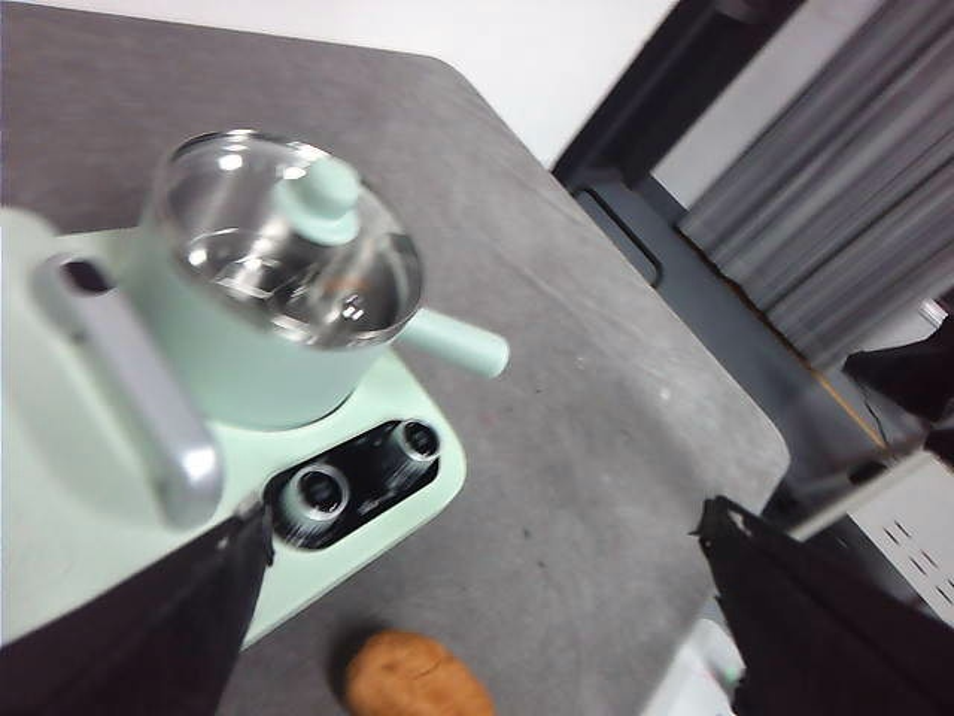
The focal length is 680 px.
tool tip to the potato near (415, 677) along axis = 7.8 inches
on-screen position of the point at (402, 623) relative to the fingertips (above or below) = Below
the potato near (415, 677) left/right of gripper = Left
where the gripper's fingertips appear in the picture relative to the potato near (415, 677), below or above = Above
